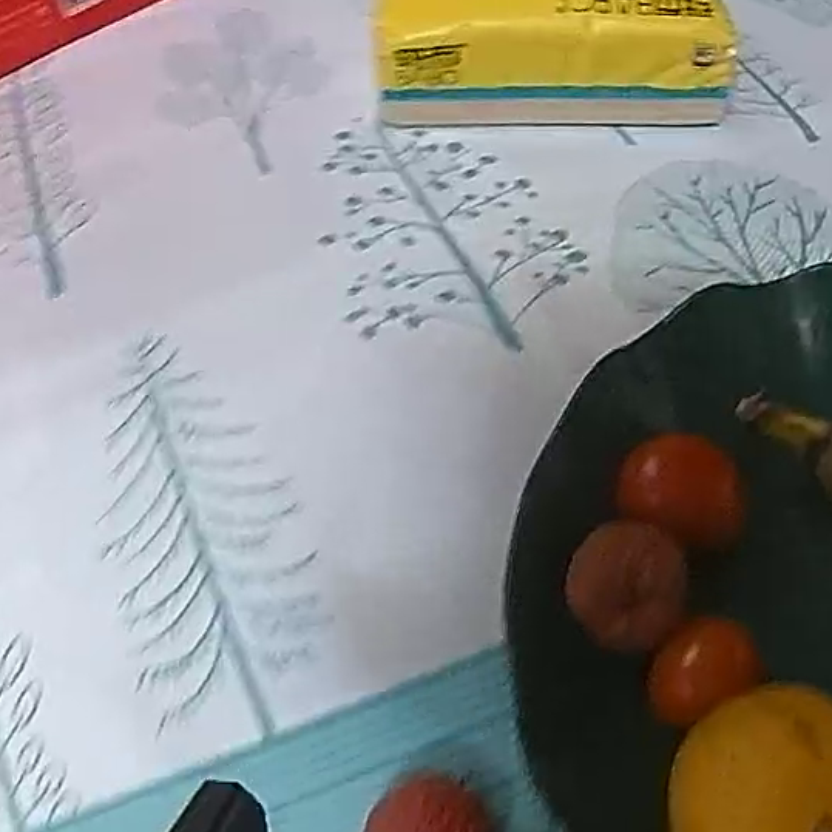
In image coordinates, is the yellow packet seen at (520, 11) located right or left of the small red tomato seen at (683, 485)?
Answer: left
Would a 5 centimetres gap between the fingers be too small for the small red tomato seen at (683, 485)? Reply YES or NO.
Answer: NO
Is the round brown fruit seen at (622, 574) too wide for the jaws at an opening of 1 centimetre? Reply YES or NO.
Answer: YES
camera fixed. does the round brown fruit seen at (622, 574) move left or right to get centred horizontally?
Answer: left
